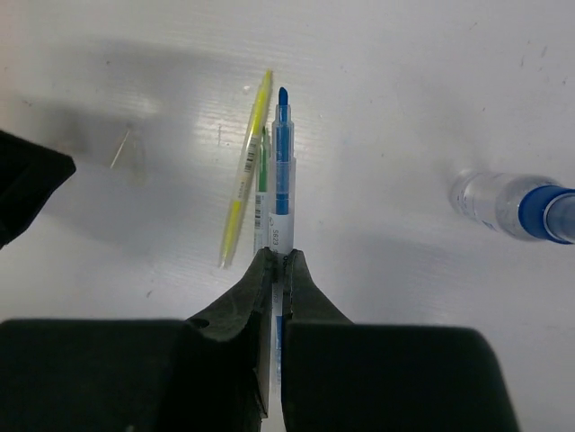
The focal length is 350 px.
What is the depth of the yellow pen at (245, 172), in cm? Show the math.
Real size ~ 14.8 cm
Edges: (223, 267), (269, 70)
Apparent size = sqrt((269 - 223)**2 + (267 - 70)**2) = 202 px
Distance from the camera = focal length * real size / apparent size = 350 * 14.8 / 202 = 25.6 cm
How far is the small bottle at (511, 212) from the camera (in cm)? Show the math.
Real size ~ 3.0 cm
Edges: (510, 235), (515, 173)
Apparent size = sqrt((515 - 510)**2 + (235 - 173)**2) = 62 px
Distance from the camera = focal length * real size / apparent size = 350 * 3.0 / 62 = 16.9 cm
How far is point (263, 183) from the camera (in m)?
0.26
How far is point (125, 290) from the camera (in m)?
0.28
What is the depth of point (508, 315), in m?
0.25
